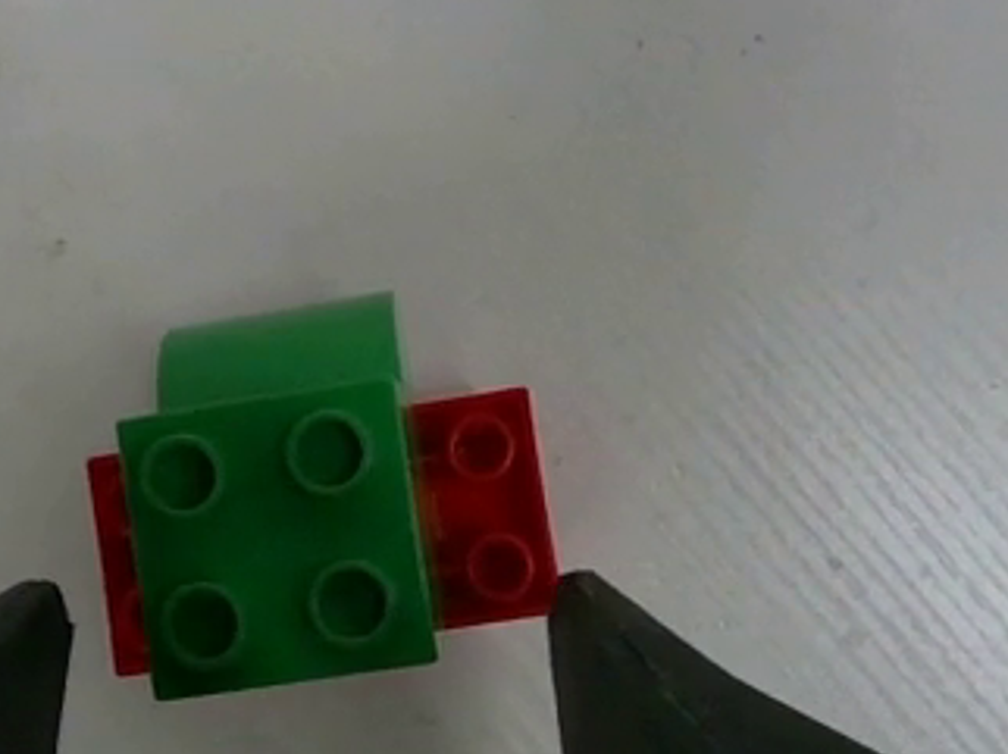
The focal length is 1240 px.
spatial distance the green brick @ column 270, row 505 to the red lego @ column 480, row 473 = 43 mm.
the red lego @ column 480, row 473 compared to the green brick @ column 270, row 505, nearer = The green brick.
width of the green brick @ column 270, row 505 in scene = 30 mm.
